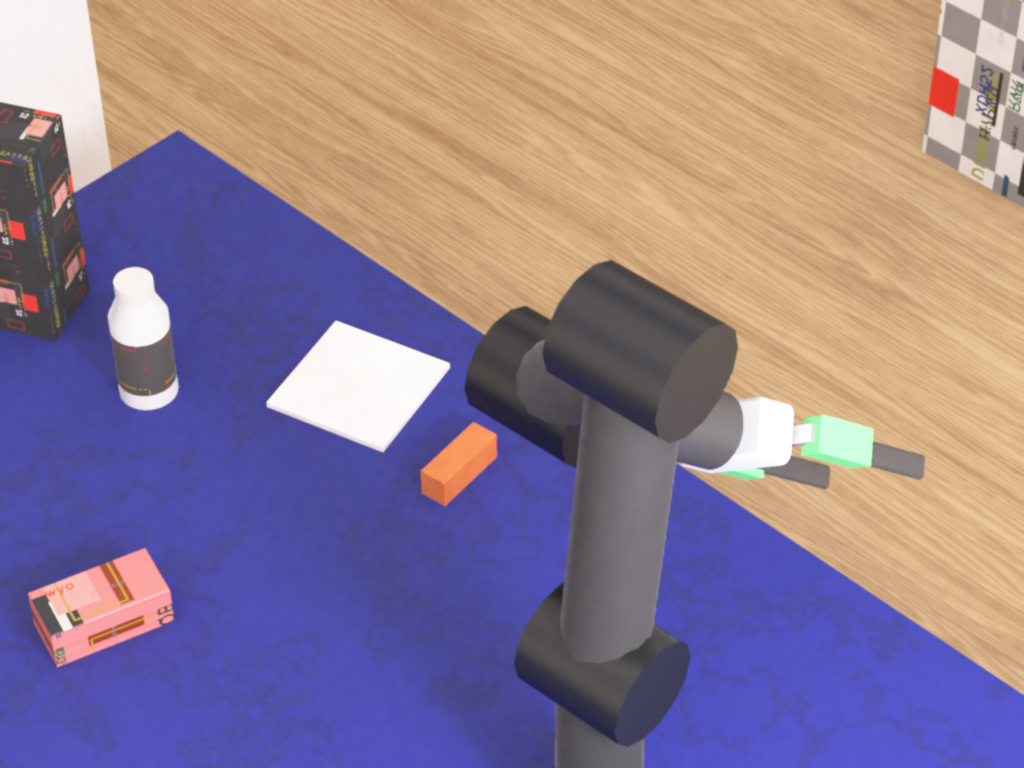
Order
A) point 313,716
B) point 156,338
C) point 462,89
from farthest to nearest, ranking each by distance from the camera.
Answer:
point 462,89 → point 156,338 → point 313,716

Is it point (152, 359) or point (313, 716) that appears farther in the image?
point (152, 359)

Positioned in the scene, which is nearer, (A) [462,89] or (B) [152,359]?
(B) [152,359]

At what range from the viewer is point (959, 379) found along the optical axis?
10.211 ft

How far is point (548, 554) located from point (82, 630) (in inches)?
13.71

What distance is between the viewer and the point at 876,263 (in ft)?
10.693

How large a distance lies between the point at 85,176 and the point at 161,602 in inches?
26.64

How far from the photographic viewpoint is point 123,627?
1.888 m

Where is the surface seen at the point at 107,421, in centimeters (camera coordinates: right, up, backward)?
(-31.8, -2.9, -205.7)

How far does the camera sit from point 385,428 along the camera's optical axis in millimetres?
2043

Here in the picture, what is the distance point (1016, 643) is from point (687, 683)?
3.435ft

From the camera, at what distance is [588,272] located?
1.467 m

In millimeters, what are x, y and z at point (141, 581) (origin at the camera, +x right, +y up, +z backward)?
(-268, -143, -1892)

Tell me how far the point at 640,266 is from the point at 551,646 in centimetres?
167.9

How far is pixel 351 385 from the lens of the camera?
2077mm

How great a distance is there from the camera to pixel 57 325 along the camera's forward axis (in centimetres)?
211.7

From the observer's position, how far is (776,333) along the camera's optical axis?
10.402ft

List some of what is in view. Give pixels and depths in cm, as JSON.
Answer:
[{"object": "block", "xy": [459, 464], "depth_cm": 198.6}, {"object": "box", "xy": [101, 607], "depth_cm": 187.5}]
